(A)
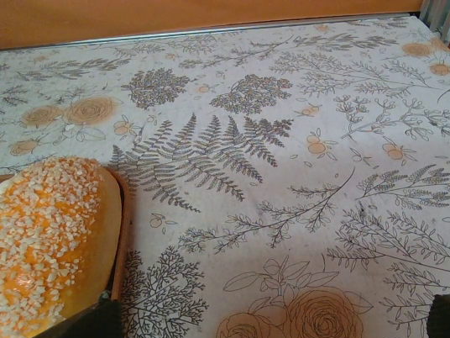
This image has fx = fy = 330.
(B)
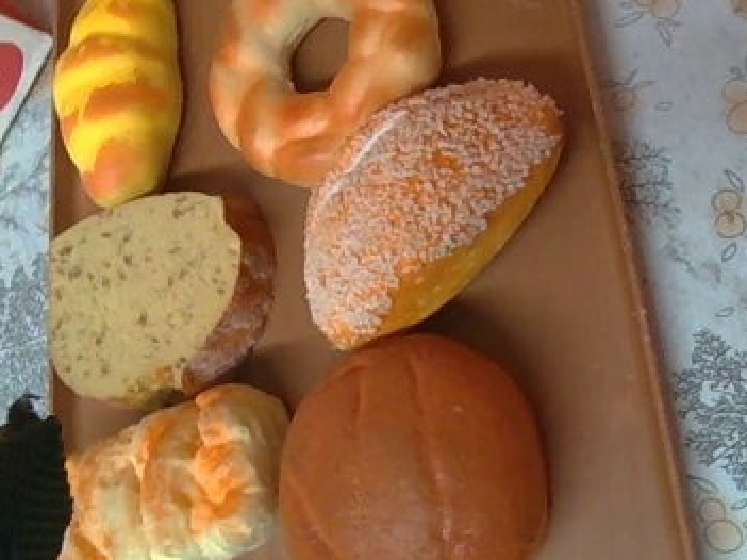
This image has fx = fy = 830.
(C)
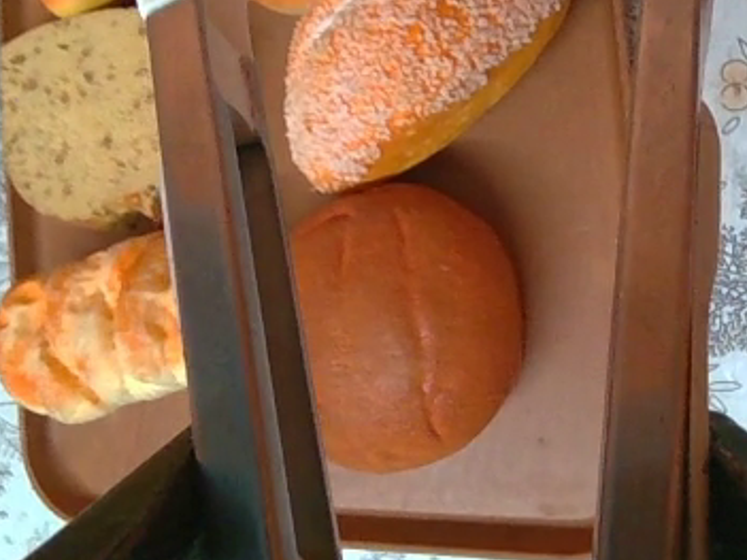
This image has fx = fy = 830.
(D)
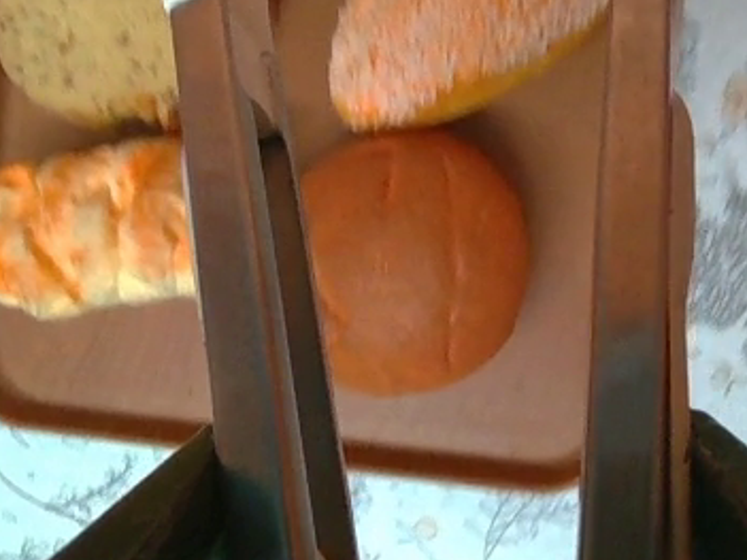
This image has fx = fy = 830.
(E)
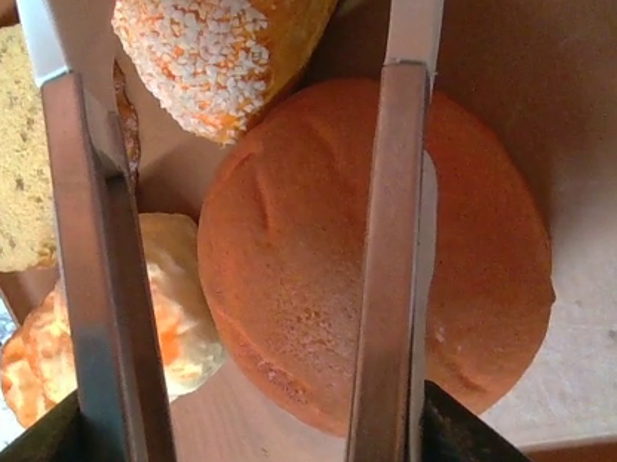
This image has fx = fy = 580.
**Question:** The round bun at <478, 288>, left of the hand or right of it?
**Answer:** Right

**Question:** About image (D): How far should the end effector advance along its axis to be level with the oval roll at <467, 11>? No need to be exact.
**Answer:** 7 in

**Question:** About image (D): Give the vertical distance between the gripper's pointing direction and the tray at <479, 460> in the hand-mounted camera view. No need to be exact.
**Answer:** Down: 6 in

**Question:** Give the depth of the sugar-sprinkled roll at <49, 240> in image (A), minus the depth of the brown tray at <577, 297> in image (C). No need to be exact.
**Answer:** -5 in

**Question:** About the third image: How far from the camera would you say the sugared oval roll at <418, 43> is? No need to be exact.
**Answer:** 10 in

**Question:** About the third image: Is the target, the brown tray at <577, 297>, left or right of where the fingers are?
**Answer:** Right

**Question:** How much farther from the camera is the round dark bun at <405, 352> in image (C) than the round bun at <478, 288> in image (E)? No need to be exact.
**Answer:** 5 in

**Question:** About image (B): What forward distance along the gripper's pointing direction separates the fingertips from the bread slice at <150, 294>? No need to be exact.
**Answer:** 8 in

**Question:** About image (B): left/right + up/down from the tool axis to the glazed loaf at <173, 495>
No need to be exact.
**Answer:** Left: 4 in; down: 6 in

